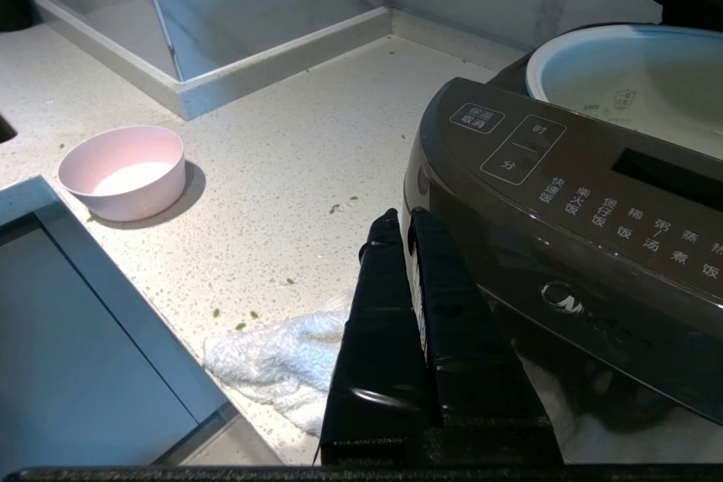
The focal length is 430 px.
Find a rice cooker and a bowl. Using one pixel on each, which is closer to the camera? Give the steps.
Rice cooker: pixel (606, 173), depth ~ 16.8 cm
Bowl: pixel (121, 171), depth ~ 47.8 cm
Comparison: 16.8 < 47.8
Closer to the camera: rice cooker
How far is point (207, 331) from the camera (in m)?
0.348
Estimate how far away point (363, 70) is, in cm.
67.0
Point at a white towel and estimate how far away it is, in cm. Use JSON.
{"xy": [272, 362], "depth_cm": 30.0}
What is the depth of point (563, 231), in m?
0.154
